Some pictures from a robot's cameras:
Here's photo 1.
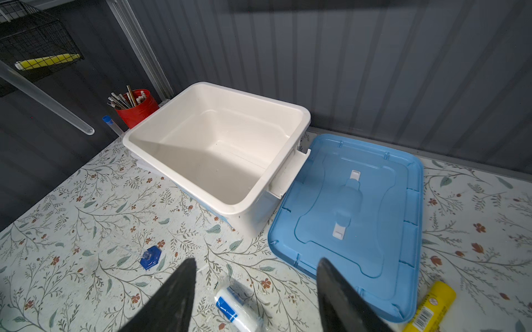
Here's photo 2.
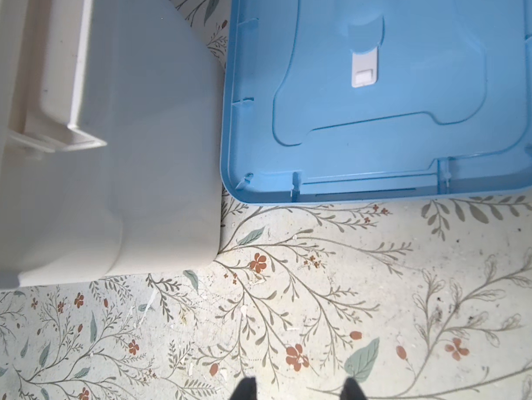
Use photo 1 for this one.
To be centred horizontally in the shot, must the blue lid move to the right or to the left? Left.
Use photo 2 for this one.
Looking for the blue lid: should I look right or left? Right.
